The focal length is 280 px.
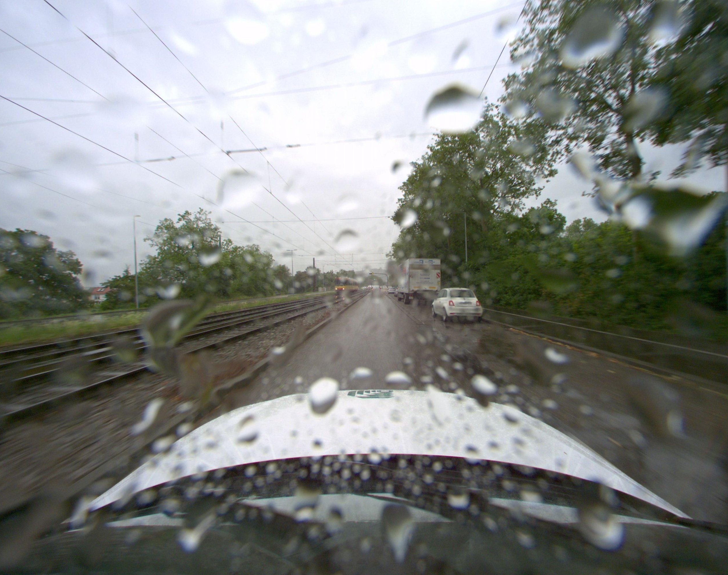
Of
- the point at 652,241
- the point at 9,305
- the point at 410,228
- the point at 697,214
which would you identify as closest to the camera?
the point at 652,241

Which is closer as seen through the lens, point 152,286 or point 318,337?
point 318,337

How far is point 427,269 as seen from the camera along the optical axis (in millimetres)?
22199

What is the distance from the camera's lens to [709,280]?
7.72 metres

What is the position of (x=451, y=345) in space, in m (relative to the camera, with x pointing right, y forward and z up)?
(3.73, 11.97, -2.46)

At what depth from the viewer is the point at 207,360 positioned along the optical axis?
5642 mm

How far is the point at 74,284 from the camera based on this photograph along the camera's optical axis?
112 feet

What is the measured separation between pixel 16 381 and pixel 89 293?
45.6 m

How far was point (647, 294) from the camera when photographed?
8422 millimetres

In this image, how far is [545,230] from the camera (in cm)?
2601

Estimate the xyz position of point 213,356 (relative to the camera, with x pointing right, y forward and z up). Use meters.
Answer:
(-3.24, 6.06, -1.47)

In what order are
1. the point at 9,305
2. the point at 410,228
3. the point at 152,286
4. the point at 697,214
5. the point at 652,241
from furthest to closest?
the point at 410,228 → the point at 152,286 → the point at 9,305 → the point at 697,214 → the point at 652,241

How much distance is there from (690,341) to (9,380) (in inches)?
540

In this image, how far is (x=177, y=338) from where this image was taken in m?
8.54

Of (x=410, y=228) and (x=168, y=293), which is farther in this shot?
(x=410, y=228)

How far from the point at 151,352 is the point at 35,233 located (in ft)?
136

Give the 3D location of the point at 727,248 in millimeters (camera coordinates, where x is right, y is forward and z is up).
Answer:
(9274, 7018, 984)

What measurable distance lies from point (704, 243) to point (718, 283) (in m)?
1.98

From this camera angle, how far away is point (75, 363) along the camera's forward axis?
569cm

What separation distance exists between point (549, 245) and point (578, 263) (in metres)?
8.84

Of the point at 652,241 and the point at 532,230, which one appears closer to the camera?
the point at 652,241

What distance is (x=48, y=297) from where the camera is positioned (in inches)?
1326

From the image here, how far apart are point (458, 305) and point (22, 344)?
14.2 meters
